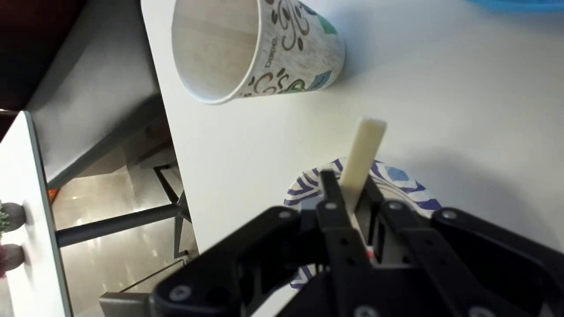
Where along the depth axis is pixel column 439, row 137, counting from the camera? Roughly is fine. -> 23 centimetres
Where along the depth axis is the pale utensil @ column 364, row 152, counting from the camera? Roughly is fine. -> 14 centimetres
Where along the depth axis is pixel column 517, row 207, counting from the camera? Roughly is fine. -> 20 centimetres
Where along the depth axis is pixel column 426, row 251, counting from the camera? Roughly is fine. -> 9 centimetres
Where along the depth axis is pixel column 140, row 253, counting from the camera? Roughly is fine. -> 235 centimetres
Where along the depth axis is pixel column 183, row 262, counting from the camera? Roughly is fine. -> 191 centimetres
